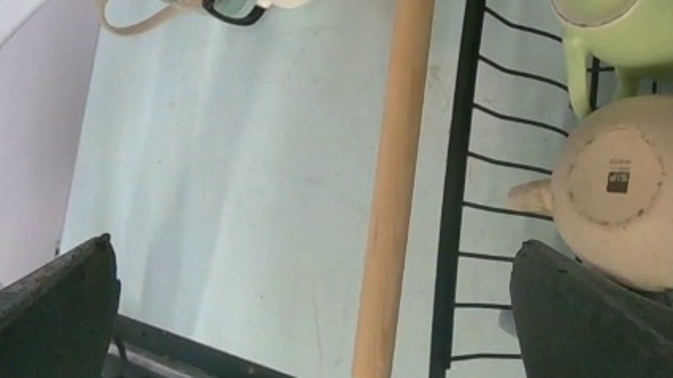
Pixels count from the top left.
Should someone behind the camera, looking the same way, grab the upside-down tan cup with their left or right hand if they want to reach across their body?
Left
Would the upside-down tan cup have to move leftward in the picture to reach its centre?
Yes
